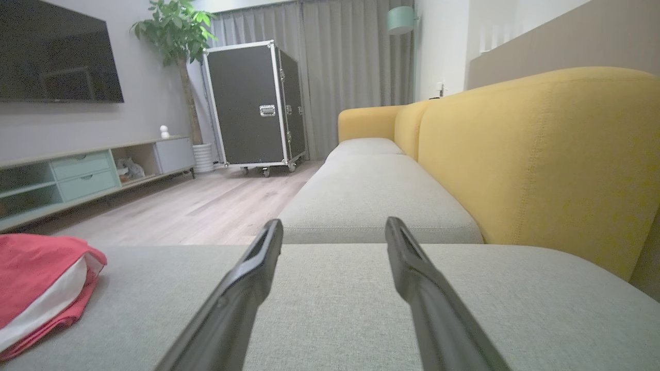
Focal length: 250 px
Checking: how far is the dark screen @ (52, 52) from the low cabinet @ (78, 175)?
3.2 ft.

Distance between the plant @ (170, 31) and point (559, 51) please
10.9 ft.

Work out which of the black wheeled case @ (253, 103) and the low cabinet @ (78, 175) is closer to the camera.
The low cabinet.

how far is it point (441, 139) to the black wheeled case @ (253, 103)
6.8 ft.

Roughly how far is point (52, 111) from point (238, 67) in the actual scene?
5.0 ft.

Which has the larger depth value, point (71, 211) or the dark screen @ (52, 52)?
Point (71, 211).

